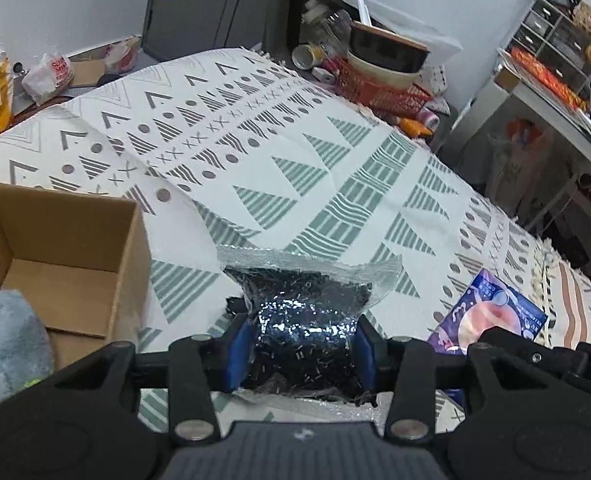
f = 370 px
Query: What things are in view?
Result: A cardboard box, a clear bag of dark pieces, a blue and purple packet, a patterned cloth, a red basket with bowls, and a black gripper.
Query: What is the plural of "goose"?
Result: Geese
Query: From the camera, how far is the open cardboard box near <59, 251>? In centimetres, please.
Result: 28.0 centimeters
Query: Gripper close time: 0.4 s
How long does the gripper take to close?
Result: 0.4 s
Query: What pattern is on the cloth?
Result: It has green striped triangles and bands, with small dark triangles, dots and crosses.
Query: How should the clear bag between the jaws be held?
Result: Gently, so it doesn't tear.
